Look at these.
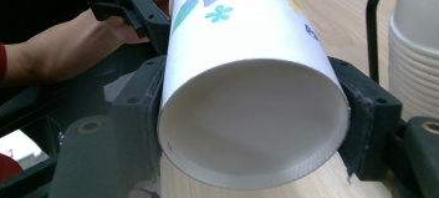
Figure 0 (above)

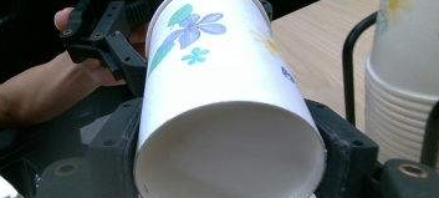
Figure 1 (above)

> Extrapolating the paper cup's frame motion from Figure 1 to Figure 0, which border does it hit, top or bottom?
Top
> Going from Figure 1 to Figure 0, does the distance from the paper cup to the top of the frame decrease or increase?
Decrease
